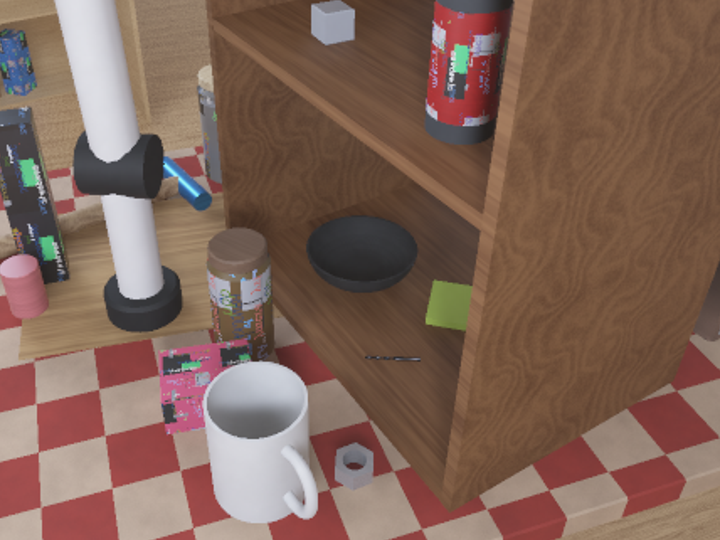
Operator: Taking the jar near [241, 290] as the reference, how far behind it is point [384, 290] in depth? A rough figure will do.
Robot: About 15 centimeters.
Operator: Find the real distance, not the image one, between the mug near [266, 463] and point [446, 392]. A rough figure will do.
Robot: About 21 centimeters.
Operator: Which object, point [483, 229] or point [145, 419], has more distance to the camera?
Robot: Point [145, 419].
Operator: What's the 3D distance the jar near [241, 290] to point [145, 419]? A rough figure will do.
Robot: About 15 centimeters.
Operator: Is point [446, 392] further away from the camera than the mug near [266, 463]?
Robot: Yes.
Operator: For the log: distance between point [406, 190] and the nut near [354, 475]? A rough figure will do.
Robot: About 45 centimeters.
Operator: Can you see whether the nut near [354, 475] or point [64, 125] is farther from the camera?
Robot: Point [64, 125].
